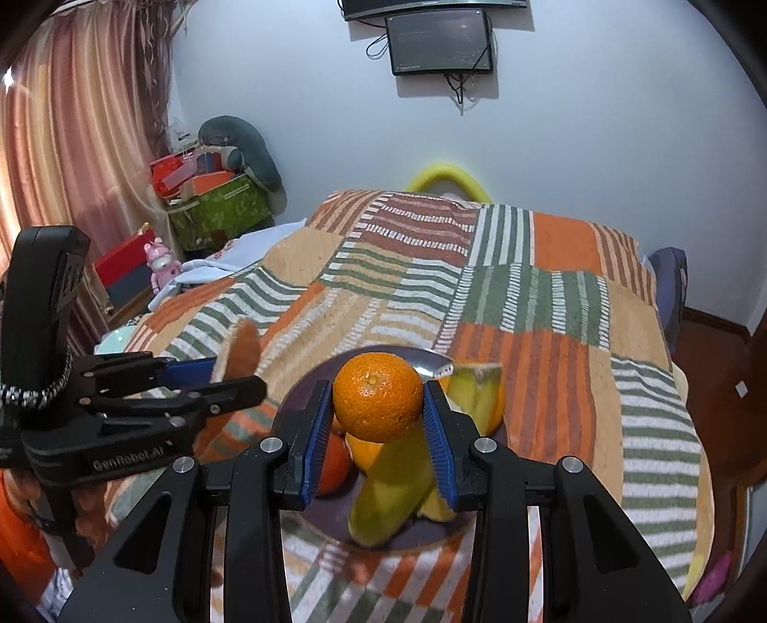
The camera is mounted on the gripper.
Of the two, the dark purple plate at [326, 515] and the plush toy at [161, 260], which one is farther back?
Between the dark purple plate at [326, 515] and the plush toy at [161, 260], the one lying at greater depth is the plush toy.
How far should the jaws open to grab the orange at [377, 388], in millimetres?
The span of the orange at [377, 388] from edge to edge is 34 millimetres.
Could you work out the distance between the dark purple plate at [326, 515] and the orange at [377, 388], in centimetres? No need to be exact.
The Euclidean distance from the dark purple plate at [326, 515] to the orange at [377, 388] measures 15 centimetres.
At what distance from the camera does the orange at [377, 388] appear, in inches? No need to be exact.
In this image, the depth of the orange at [377, 388] is roughly 4 inches.
